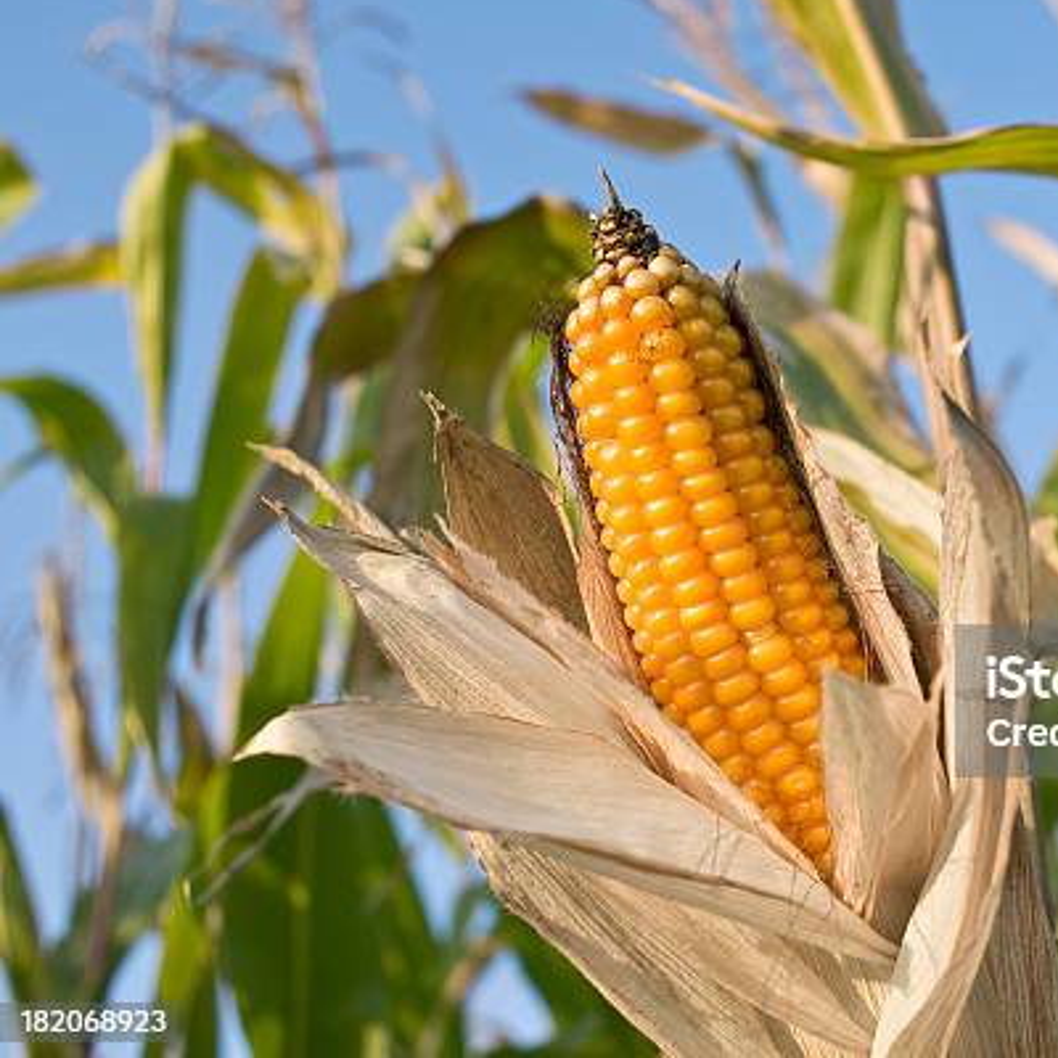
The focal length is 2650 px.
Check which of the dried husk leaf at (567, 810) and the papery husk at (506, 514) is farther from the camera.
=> The papery husk.
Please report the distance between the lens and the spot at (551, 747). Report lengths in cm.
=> Roughly 51.8 cm.
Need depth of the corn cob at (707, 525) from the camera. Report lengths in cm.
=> Roughly 53.3 cm.
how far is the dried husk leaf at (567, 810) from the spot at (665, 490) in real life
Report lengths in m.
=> Roughly 0.071 m.
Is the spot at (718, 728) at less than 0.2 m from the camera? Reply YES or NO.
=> NO.
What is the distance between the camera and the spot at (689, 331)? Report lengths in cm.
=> Roughly 54.2 cm.
